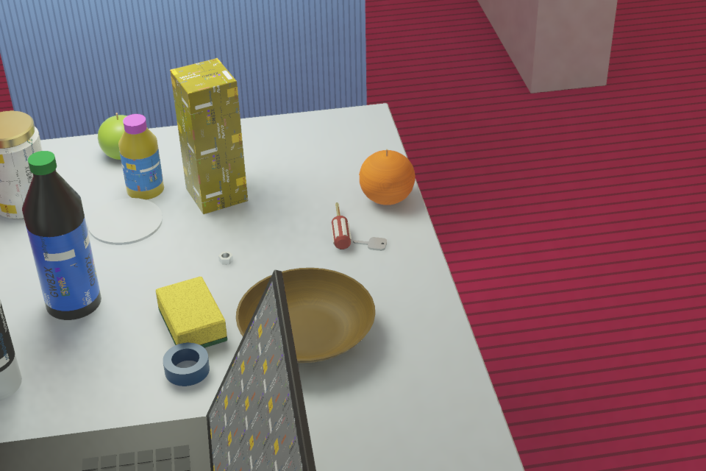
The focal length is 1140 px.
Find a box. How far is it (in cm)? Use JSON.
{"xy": [209, 135], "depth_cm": 148.4}
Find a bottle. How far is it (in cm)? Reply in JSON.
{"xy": [59, 241], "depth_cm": 131.6}
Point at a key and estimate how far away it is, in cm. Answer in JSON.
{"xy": [374, 243], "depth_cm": 148.8}
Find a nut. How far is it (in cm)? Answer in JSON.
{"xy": [226, 257], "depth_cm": 147.6}
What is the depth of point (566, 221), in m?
2.54
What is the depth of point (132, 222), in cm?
153.4
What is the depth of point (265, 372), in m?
1.09
